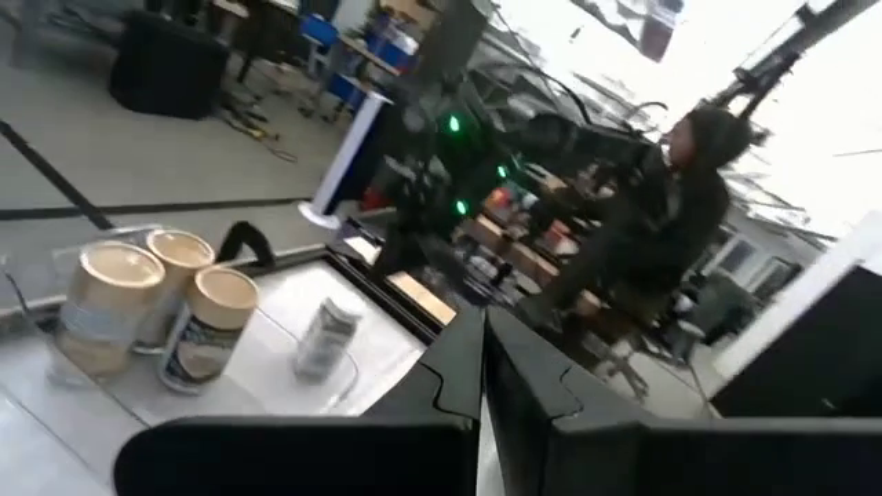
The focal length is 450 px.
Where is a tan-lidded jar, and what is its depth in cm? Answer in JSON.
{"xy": [120, 273], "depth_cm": 35.3}
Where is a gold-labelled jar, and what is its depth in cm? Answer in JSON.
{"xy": [182, 250], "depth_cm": 41.8}
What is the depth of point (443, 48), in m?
3.371
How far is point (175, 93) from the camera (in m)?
3.169
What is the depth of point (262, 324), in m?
0.572
